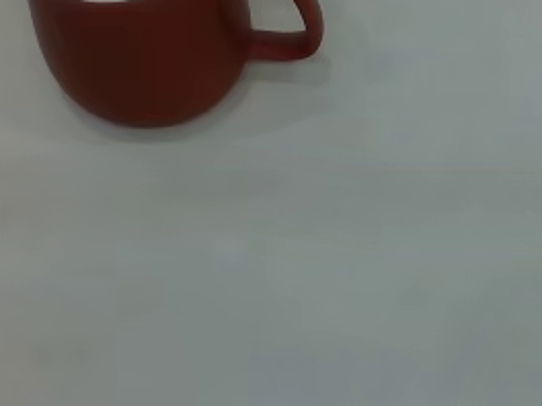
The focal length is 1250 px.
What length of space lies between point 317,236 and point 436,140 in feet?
0.244

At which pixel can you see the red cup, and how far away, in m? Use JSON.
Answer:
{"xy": [144, 39], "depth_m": 0.524}

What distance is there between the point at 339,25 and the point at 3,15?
16.2 cm

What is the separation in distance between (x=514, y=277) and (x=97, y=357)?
0.180 m

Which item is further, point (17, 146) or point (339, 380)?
point (17, 146)

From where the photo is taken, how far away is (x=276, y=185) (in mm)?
563

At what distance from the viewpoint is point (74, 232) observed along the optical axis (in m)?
0.556

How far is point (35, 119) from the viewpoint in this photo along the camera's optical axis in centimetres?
58.9

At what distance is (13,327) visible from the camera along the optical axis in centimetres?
53.4

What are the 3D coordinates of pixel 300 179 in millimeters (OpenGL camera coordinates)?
(13, 11, -564)

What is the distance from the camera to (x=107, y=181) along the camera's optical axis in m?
0.569

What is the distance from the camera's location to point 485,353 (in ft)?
1.688

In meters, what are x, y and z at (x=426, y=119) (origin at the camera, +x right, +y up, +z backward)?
(0.072, 0.039, -0.577)

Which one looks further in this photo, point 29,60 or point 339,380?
point 29,60

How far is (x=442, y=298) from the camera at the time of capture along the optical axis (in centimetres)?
52.9

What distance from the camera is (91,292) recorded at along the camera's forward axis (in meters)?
0.541

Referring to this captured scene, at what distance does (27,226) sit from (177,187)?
0.067 metres
